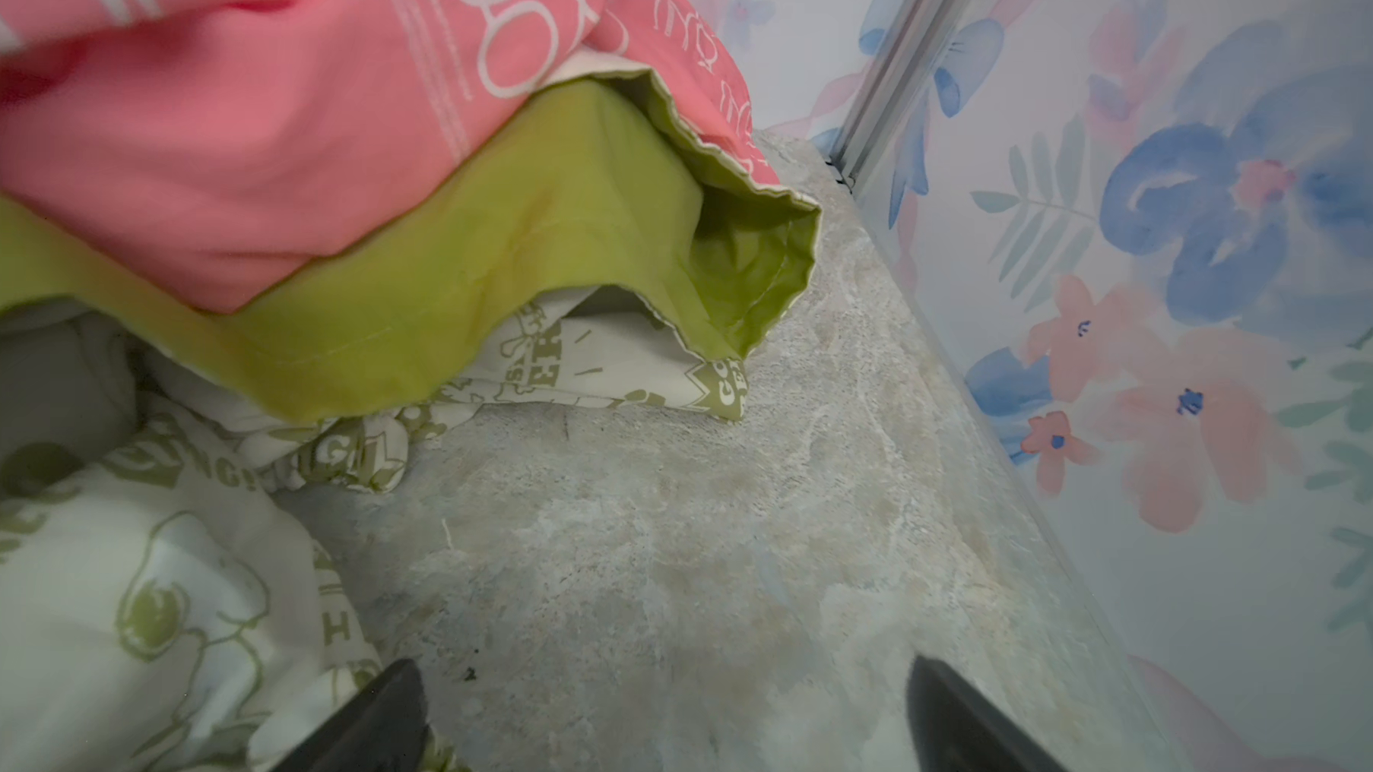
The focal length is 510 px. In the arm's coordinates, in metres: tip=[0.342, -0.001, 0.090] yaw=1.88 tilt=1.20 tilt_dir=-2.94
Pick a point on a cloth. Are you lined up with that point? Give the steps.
Cloth: at (223, 138)
Spot straight below the gripper: (594, 759)
Offset right in the image: about -0.087 m
Offset up in the image: about 0.063 m
Image right, in the arm's axes = (cos(yaw), sin(yaw)) = (cos(1.88), sin(1.88)) = (-0.304, 0.953)
Image up, in the arm's axes = (-sin(yaw), cos(yaw)) = (-0.953, -0.304)
Move = offset right * image right + offset up * image up = -0.087 * (-0.304, 0.953) + 0.063 * (-0.953, -0.304) = (-0.034, -0.102) m
Target = tip + move = (0.342, -0.001) + (-0.034, -0.102) = (0.308, -0.103) m
Length of the move = sqrt((-0.034)^2 + (-0.102)^2) = 0.108 m
Lined up (within 0.02 m)? 0.108 >= 0.02, so no
